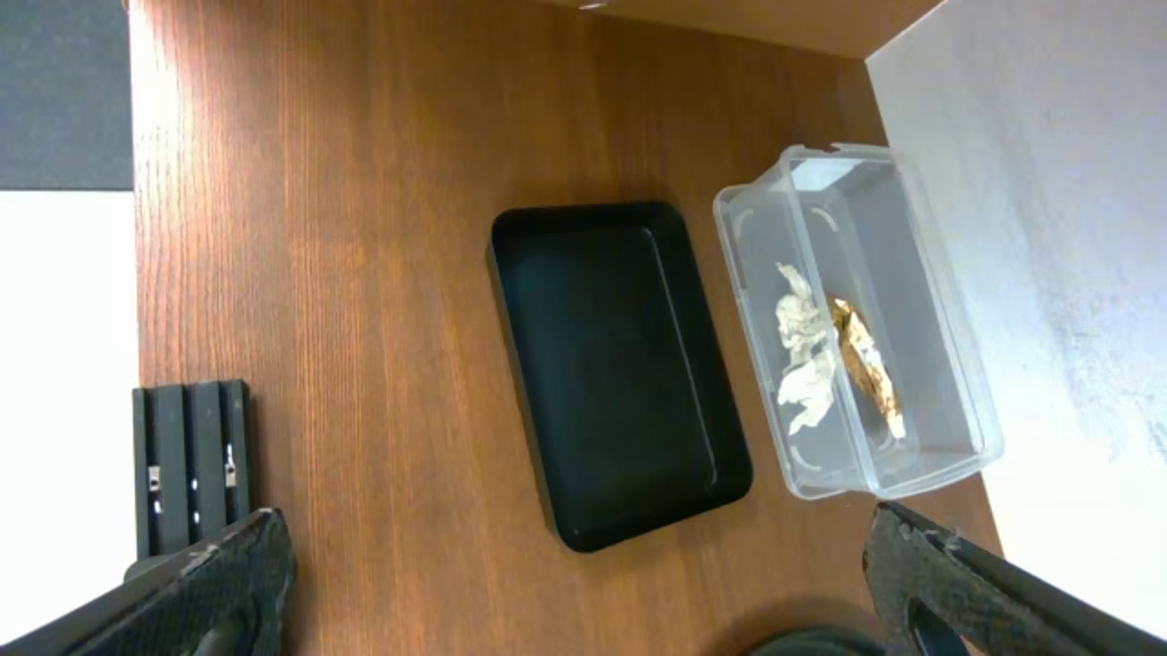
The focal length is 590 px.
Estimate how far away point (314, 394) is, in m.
0.421
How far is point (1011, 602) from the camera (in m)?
0.064
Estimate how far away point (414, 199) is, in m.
0.486
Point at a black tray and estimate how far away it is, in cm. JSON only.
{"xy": [629, 410], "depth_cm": 52.1}
